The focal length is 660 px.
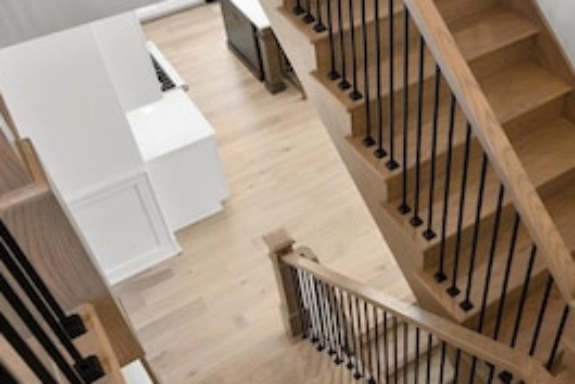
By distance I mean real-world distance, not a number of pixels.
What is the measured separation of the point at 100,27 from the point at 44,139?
34.7 inches

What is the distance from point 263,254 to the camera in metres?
5.57

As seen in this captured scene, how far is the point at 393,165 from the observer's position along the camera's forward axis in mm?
2516

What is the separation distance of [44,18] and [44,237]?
54.5 inches

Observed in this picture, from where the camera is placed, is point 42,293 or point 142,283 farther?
point 142,283

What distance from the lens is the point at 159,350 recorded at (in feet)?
16.0

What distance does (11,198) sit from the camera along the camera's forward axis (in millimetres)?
1665

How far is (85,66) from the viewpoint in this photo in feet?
13.4

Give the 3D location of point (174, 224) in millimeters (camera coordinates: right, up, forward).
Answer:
(-904, -263, 5801)

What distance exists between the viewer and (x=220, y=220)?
5.94m

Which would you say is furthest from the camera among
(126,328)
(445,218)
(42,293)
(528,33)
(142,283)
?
(142,283)

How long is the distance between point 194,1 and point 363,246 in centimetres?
484

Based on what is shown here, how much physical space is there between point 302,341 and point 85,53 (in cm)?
224

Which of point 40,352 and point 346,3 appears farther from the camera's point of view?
point 346,3

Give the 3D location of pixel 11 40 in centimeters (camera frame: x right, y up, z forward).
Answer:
(-105, 60, 278)

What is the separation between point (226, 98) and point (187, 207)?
191 centimetres

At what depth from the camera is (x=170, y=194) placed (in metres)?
5.60

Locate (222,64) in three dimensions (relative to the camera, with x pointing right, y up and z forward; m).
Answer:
(-0.71, 1.51, 7.86)

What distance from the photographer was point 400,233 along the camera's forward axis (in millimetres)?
2563

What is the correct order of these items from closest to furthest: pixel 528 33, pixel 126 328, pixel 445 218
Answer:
pixel 126 328 → pixel 445 218 → pixel 528 33

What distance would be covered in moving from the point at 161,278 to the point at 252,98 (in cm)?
253

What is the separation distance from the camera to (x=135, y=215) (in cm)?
521
